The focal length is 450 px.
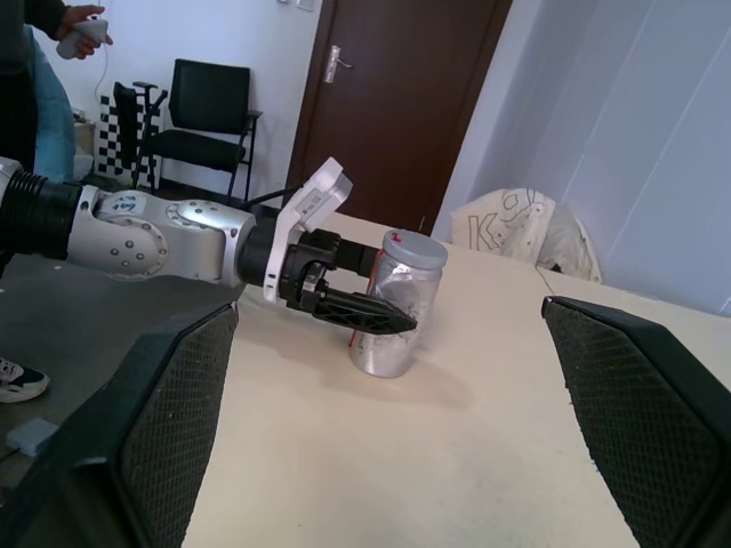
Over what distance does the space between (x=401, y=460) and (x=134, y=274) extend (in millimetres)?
224

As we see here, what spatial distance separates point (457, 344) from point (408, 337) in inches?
4.44

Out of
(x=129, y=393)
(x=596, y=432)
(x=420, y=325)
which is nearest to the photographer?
(x=129, y=393)

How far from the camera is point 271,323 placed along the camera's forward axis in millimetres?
396

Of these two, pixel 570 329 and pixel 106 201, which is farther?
pixel 106 201

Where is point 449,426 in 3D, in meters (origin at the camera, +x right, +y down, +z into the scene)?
(0.067, 0.116, 0.340)

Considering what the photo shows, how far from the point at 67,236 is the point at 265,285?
5.20 inches

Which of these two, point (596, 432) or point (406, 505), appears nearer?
point (596, 432)

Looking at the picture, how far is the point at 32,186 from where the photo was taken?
285 millimetres

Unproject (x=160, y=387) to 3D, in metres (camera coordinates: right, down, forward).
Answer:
(-0.029, 0.017, 0.065)

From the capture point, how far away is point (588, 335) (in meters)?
0.086

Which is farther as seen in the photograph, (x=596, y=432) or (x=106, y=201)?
(x=106, y=201)

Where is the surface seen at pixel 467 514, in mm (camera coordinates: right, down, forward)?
(65, 146, 271)

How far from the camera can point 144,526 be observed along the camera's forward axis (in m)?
0.060

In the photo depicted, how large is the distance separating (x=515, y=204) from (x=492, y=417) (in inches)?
50.75

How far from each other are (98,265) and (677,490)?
0.333 m

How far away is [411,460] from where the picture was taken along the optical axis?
0.299 m

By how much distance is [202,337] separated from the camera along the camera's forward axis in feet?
0.268

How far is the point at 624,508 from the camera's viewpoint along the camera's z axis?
75 millimetres

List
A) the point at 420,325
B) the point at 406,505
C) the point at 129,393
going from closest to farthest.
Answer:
the point at 129,393
the point at 406,505
the point at 420,325

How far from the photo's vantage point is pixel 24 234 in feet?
0.934

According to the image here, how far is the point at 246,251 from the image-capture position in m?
0.329

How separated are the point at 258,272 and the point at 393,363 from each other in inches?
5.09
